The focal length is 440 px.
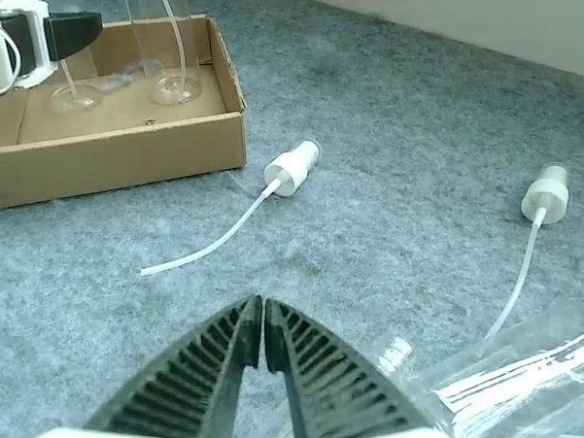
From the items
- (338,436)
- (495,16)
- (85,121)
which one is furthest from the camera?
(495,16)

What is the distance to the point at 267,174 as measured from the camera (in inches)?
10.58

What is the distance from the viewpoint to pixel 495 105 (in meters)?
0.345

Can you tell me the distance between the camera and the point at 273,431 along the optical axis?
0.592 ft

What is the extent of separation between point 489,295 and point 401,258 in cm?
4.7

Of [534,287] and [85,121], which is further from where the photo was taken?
[85,121]

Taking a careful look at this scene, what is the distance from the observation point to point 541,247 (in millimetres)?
248

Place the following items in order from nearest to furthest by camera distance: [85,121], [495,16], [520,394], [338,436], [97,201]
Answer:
1. [338,436]
2. [520,394]
3. [97,201]
4. [85,121]
5. [495,16]

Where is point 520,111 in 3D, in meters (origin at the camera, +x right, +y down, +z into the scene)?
(0.176, -0.083, 0.339)

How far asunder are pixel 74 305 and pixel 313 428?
180mm

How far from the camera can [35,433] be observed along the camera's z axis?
17.9cm

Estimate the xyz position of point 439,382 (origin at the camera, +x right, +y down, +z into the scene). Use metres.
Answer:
(0.066, 0.073, 0.195)

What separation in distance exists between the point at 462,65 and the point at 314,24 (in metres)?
0.151

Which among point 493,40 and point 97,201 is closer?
point 97,201

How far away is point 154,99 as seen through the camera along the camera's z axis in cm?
33.8

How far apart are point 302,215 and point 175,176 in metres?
0.085

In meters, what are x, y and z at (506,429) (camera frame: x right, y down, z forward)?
(0.089, 0.088, 0.181)

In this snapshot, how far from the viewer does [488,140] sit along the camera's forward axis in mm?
314

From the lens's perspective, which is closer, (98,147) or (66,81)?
(98,147)

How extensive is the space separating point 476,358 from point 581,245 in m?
0.105

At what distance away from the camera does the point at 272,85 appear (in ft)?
1.192

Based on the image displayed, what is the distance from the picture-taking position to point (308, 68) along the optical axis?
383mm

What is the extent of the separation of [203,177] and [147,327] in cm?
10.9
